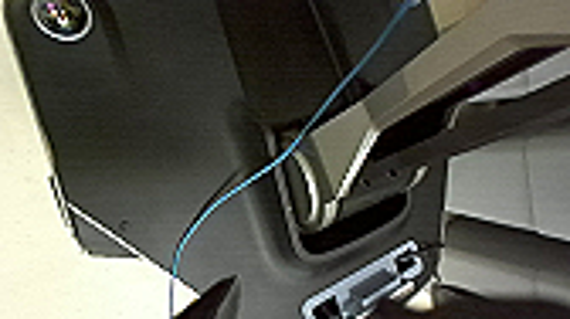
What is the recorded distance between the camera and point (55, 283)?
55.2 cm

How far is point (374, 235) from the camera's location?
1.419 ft

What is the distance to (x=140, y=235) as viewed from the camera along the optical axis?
334 millimetres

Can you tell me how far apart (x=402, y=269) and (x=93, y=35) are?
0.52 m

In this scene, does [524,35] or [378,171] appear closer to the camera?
[524,35]

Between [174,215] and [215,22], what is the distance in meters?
0.25

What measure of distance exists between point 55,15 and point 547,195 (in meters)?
0.88

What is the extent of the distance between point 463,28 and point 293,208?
0.24 metres

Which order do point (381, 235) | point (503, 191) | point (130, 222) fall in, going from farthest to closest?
point (503, 191) > point (381, 235) > point (130, 222)

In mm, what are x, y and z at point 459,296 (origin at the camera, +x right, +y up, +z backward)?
(41, -32, -72)

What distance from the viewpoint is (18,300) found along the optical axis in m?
0.53

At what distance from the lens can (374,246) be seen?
0.46 m

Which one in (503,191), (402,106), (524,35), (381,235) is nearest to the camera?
(524,35)

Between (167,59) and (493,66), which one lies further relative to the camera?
(167,59)

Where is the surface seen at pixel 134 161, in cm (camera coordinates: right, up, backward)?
(-16.8, -0.2, -34.2)

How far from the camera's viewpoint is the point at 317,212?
13.34 inches

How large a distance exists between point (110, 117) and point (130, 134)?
0.090 ft

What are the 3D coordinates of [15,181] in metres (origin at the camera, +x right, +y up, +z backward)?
(-0.459, -0.038, -0.524)

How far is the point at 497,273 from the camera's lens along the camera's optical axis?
76.6cm

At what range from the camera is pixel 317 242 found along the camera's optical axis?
1.376ft

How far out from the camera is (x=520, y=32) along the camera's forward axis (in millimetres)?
168

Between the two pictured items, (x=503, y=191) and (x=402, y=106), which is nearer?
(x=402, y=106)

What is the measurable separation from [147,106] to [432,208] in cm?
46.8
